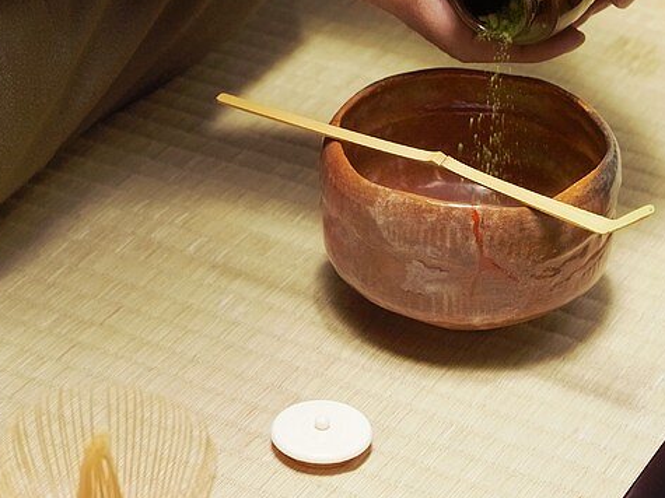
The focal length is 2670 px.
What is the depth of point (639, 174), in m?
1.15
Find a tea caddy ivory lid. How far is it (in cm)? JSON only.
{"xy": [322, 432], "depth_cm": 97.3}
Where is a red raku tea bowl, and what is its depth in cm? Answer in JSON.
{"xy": [454, 216], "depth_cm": 97.7}
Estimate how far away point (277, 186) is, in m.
1.13
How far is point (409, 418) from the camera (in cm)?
99.5
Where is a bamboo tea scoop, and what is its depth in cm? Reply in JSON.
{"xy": [445, 165], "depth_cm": 101.4}
